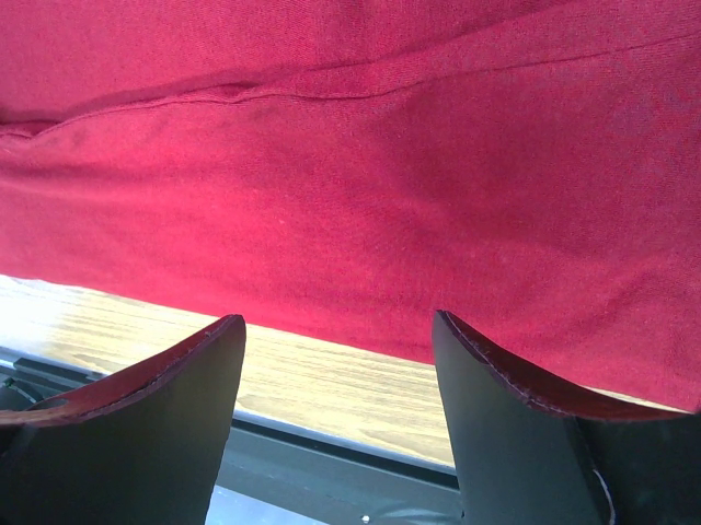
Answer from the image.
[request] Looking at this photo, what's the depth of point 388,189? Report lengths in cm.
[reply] 17.9 centimetres
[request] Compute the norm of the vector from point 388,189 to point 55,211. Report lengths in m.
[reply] 0.238 metres
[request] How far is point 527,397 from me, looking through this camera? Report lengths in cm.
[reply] 7.5 centimetres
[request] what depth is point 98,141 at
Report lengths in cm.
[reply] 22.9 centimetres
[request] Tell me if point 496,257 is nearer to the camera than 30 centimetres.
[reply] yes
